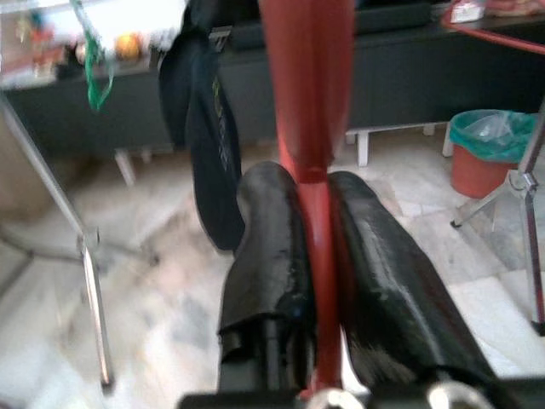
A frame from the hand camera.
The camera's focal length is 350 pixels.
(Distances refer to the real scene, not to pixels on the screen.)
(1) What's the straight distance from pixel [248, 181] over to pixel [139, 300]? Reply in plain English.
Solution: Looks like 44.3 inches.
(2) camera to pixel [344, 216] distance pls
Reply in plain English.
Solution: Maybe 3.1 inches.
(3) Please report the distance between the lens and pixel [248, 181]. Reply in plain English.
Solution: I'd say 3.7 inches.
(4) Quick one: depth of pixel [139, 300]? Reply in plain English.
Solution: Depth: 42.8 inches.
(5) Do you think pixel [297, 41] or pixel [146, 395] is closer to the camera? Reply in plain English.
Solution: Pixel [297, 41] is closer to the camera.
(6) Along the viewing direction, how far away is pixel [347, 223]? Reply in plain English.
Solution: Around 3.0 inches.
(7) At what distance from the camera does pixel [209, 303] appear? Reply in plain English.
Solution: Its depth is about 40.8 inches.
